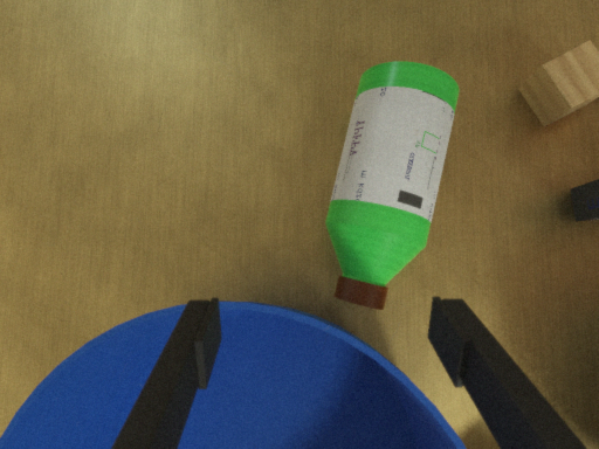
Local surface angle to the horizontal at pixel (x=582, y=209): 90°
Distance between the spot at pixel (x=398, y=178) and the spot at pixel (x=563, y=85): 0.12 metres
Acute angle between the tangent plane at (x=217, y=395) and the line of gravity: 90°
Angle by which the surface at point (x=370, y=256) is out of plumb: 57°
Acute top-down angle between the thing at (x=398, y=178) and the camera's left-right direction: 76°
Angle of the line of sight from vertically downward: 9°
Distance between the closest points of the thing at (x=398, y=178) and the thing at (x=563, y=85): 0.05 metres
